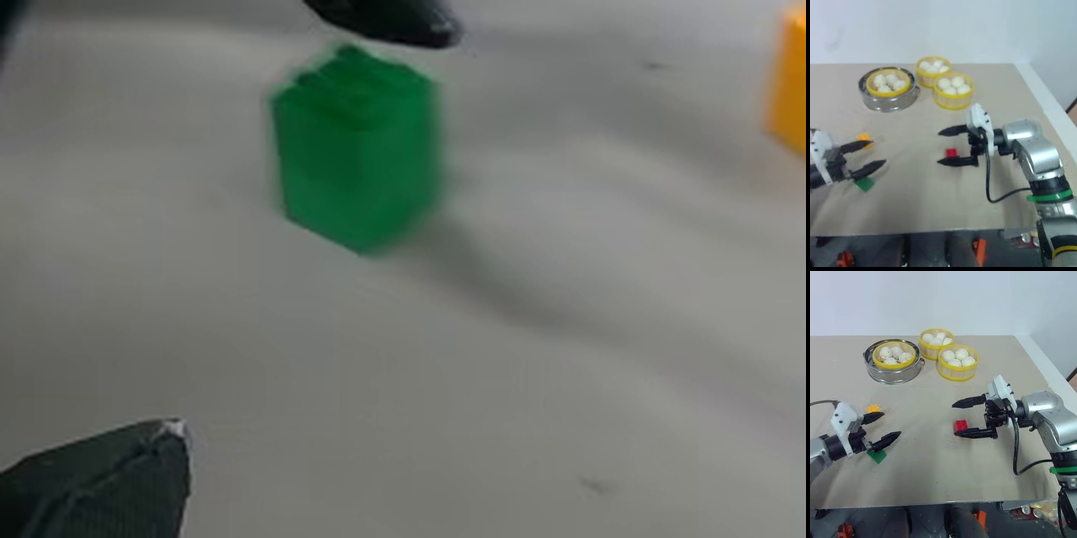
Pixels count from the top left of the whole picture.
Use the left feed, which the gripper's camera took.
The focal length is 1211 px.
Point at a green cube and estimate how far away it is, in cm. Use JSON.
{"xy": [355, 145], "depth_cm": 27.5}
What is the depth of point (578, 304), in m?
0.288
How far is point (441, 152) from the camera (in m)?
0.301
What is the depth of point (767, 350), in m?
0.278
